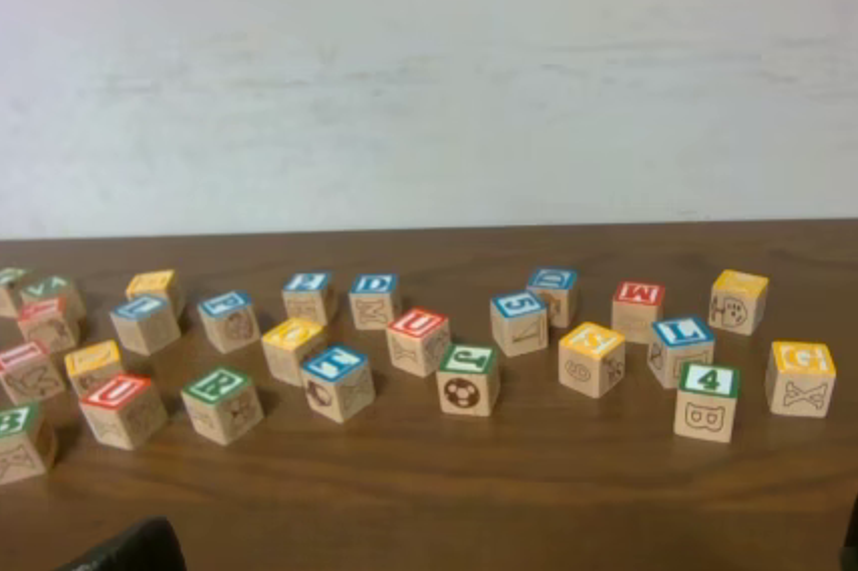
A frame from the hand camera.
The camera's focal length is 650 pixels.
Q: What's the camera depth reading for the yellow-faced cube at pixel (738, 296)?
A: 16.9 inches
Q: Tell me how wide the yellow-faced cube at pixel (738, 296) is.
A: 1.3 inches
